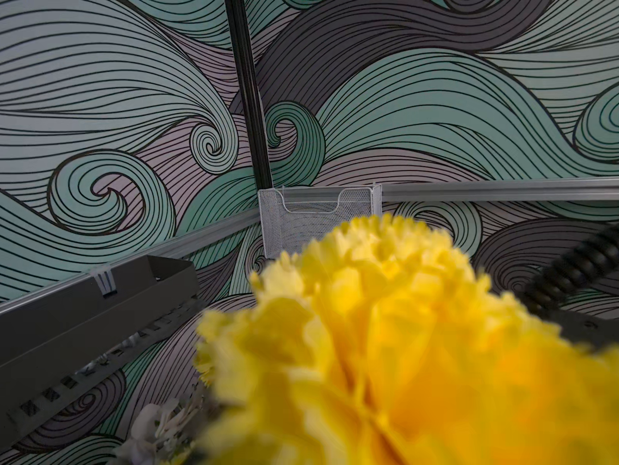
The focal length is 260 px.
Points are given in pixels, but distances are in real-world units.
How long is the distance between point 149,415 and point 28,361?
3.98 inches

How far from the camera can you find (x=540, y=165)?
0.42 meters

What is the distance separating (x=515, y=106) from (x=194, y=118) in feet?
1.82

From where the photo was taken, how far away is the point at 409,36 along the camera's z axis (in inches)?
17.52

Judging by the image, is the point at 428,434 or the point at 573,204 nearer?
the point at 428,434

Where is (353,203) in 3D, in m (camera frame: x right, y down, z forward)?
(0.086, -0.051, 0.506)

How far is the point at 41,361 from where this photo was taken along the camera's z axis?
21.7cm

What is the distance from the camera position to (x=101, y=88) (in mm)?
375

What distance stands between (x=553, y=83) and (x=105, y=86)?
652 mm

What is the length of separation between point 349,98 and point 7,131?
494mm

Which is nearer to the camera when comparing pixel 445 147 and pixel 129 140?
pixel 129 140

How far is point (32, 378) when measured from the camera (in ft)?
0.70

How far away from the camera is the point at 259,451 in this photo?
0.188ft

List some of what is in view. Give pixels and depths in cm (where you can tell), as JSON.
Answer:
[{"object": "yellow bloom", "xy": [411, 343]}, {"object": "mesh holder", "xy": [309, 226]}, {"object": "dark tray", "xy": [49, 322], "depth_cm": 31.1}]

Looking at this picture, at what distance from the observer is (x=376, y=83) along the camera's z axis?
1.612ft

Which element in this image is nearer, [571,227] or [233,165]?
[571,227]

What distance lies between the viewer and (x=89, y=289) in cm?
34.2

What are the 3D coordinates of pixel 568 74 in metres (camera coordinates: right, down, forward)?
(0.377, -0.215, 0.374)
